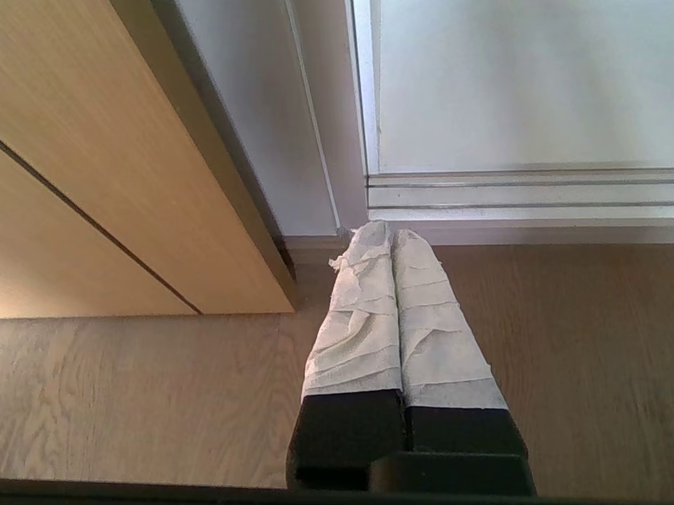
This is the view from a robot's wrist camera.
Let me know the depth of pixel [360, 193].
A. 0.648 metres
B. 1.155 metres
A. 0.648 metres
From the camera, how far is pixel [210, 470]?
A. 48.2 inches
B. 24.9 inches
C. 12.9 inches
B. 24.9 inches
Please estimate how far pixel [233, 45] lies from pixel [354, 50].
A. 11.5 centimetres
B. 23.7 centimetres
A. 11.5 centimetres
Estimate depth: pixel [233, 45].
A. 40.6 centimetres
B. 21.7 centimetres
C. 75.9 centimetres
A. 40.6 centimetres
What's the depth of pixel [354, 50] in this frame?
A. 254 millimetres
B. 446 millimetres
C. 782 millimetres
B. 446 millimetres
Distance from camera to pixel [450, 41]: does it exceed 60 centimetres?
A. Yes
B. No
A. Yes
